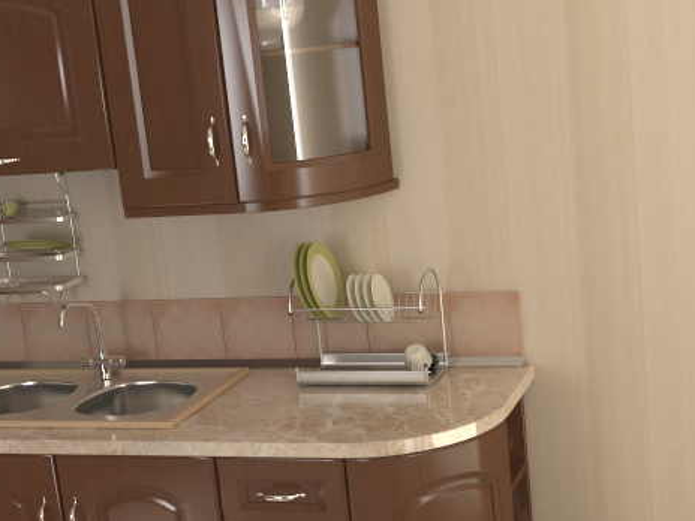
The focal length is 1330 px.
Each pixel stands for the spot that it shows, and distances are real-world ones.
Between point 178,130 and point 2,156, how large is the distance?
476mm

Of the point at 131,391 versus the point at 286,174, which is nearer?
the point at 286,174

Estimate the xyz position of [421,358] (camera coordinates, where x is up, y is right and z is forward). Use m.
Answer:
(-0.24, 0.18, 3.25)

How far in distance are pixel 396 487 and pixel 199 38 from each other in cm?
111

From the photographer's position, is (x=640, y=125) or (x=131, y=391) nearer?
(x=640, y=125)

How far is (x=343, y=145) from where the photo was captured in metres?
3.13

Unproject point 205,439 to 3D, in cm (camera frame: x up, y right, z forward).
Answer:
(-40, -31, 295)

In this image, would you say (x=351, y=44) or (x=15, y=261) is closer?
(x=351, y=44)

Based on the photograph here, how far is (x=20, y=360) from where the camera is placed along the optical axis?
12.3ft

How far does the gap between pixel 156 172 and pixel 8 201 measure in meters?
0.69

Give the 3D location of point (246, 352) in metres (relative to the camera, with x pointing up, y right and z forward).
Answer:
(-0.24, -0.27, 3.52)

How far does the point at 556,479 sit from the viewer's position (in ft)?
10.9

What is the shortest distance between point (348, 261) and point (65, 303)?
2.74 ft

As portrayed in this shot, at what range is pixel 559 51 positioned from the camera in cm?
310

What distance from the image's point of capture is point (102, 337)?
366cm

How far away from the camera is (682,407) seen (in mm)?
3171

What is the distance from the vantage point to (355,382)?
3.22m

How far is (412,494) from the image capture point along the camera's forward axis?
2.84m

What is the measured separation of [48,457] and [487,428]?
1.01 meters

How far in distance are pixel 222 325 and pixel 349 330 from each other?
1.18 feet

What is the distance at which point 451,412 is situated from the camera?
295cm
